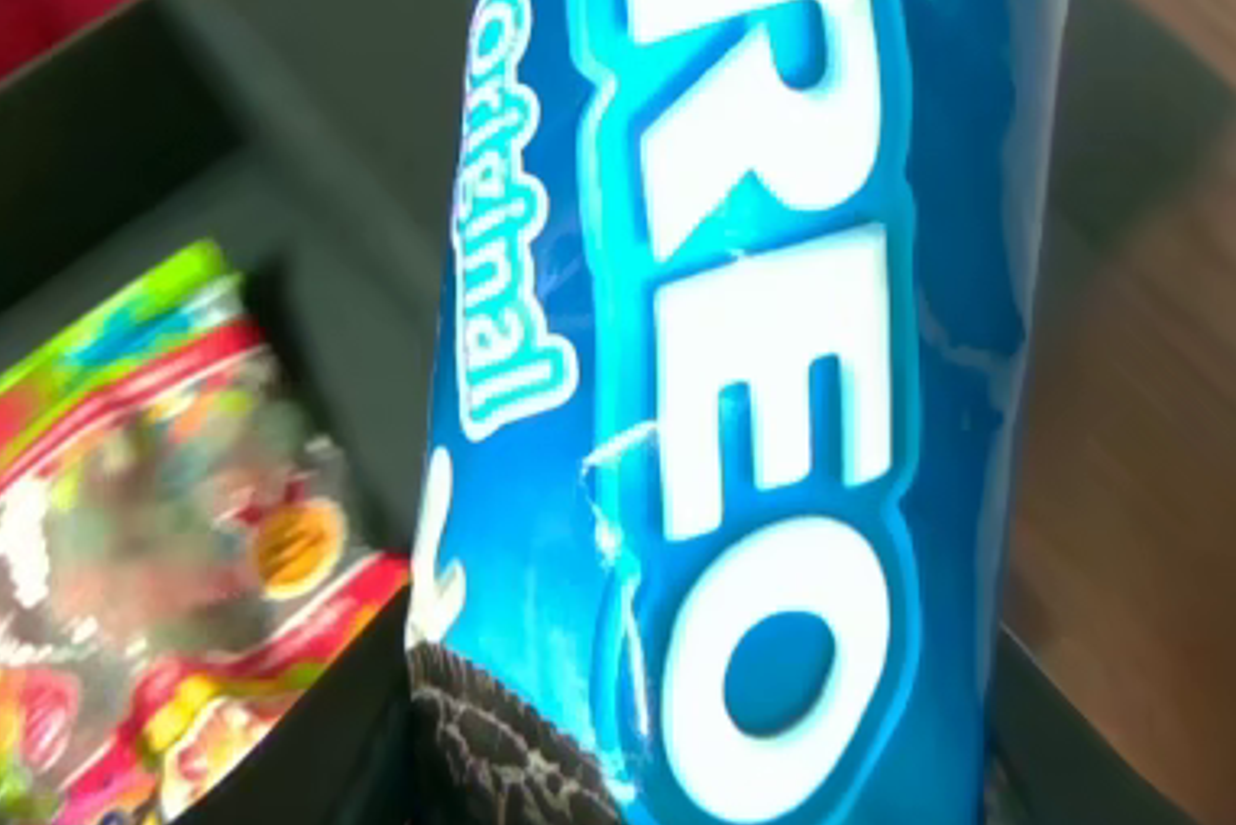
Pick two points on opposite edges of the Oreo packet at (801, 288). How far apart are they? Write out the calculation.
Actual span ≈ 4.1 cm
Edges: (452, 253), (1028, 311)
Apparent span = √((1028 − 452)² + (311 − 253)²) = 579 px
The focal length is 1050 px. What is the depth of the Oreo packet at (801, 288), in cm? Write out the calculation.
Distance from the camera = focal length × actual span / apparent span = 1050 × 4.1 / 579 = 7.4 cm
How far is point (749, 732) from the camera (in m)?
0.07
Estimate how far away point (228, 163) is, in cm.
30.6
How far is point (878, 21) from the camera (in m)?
0.07
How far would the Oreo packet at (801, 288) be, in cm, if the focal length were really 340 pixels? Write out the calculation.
Distance from the camera = focal length × actual span / apparent span = 340 × 4.1 / 579 = 2.4 cm
